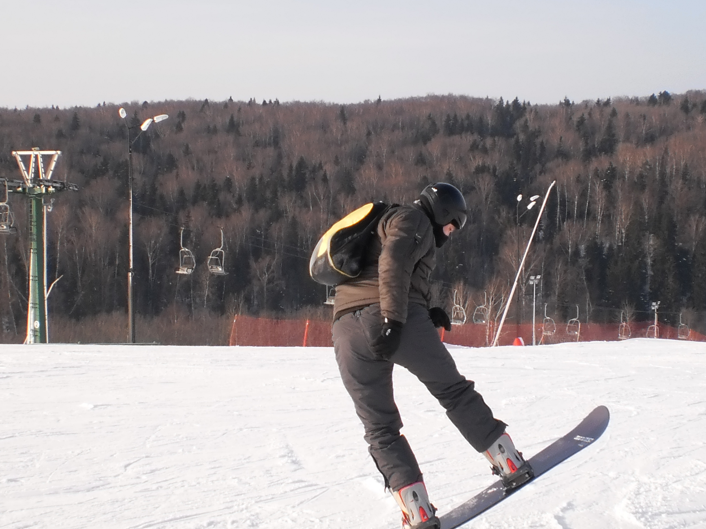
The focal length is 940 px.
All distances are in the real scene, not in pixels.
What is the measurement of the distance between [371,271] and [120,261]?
75241 millimetres

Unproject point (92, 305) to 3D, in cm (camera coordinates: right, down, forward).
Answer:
(-1977, 314, 7115)

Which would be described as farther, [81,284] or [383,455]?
[81,284]

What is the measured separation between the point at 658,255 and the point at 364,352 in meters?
80.2

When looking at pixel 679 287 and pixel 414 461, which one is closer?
pixel 414 461

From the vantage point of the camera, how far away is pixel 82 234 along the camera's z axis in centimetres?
7595

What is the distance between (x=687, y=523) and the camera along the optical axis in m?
3.84

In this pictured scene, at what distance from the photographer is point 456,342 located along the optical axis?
45140 millimetres

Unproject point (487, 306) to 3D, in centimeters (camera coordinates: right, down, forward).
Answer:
(716, 226, 4991)

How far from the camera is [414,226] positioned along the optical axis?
3.48 metres

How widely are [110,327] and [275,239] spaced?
17.1 metres

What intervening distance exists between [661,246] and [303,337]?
2242 inches

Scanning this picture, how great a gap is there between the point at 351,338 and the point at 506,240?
73.0m

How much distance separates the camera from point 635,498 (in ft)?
14.0

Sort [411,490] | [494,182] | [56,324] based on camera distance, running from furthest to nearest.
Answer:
1. [494,182]
2. [56,324]
3. [411,490]

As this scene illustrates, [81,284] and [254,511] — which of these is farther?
[81,284]

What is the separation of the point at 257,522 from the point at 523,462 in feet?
3.59

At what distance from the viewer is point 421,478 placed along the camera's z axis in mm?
3557

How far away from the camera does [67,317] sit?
7001 cm

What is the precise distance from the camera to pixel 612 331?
45.5 meters

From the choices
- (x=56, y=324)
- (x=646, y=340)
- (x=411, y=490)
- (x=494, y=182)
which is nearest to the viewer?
(x=411, y=490)

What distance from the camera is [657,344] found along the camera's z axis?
1890cm

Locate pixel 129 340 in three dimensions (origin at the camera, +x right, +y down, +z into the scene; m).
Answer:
(-5.81, 1.99, 24.33)
